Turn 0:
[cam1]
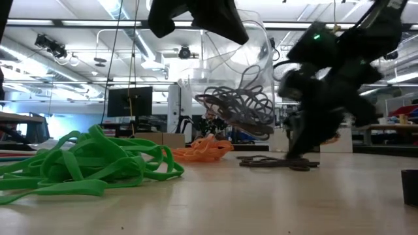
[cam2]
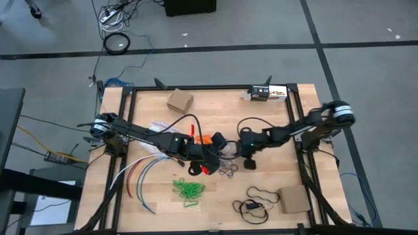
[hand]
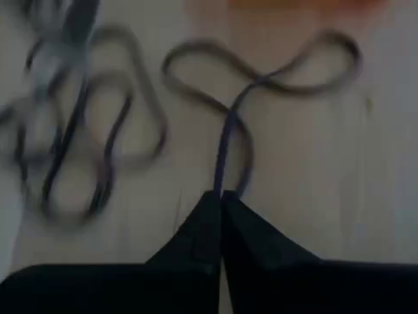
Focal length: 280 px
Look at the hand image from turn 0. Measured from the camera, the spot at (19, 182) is 116 millimeters away.
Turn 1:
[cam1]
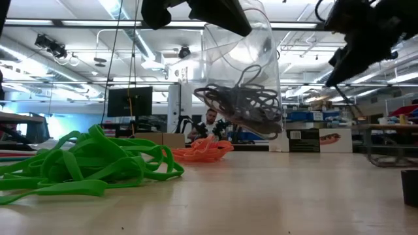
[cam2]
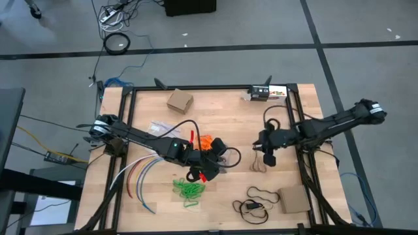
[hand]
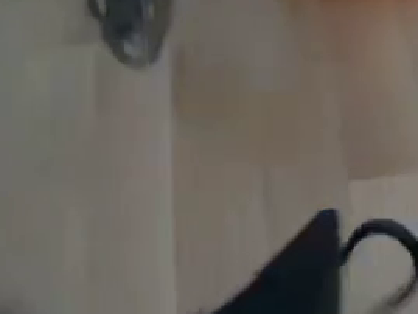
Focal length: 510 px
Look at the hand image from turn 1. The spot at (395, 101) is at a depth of 243 millimeters.
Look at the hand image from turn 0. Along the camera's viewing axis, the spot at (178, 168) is 116 millimeters out.
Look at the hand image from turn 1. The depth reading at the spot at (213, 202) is 250 millimeters.
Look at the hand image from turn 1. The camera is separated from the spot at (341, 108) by 250 millimeters.
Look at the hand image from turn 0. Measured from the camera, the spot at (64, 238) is 109 millimeters away.
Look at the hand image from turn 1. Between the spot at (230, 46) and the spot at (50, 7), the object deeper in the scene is the spot at (50, 7).
